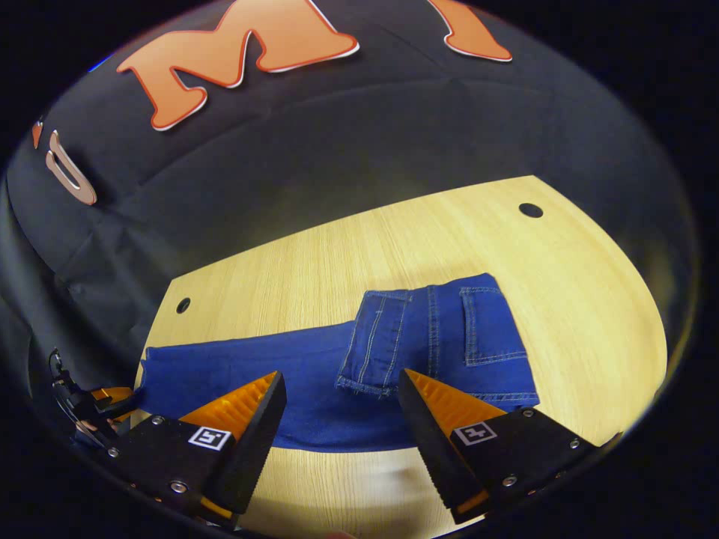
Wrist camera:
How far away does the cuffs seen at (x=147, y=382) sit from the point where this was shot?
Approximately 12.4 inches.

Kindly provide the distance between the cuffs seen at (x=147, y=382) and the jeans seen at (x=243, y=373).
Approximately 11.9 inches.

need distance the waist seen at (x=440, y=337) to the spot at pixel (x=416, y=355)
Approximately 1.4 inches.

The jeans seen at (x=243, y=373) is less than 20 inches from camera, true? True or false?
True.

